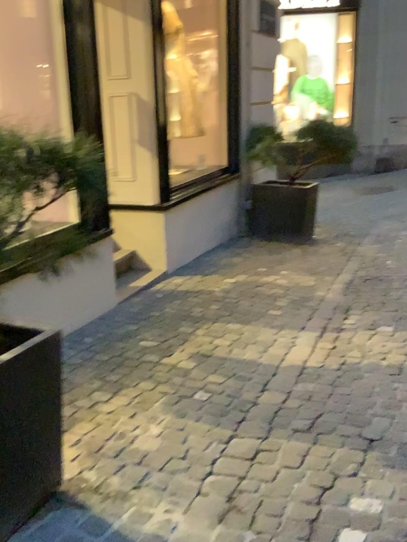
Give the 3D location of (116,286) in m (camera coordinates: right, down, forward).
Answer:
(-0.64, 0.11, 4.63)

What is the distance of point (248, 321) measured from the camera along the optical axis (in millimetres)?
4084

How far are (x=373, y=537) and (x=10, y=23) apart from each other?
3.47 metres

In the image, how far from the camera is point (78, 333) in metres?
3.71

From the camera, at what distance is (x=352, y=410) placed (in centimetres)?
284

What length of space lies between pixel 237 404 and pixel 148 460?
2.05ft

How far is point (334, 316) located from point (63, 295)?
1768 mm

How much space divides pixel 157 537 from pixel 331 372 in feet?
5.10

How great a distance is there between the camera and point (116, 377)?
319 cm

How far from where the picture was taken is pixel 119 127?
4945 millimetres

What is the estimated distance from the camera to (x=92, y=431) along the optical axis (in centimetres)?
266

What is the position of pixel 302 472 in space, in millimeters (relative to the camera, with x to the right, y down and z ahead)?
(368, 752, 2355)

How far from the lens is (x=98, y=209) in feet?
6.82

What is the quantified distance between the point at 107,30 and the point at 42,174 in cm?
316

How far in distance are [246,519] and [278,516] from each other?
0.11 m

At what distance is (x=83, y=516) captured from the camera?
2092mm

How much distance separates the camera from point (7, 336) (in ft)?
6.42

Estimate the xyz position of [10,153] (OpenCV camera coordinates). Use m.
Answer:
(-0.63, -0.38, 2.02)
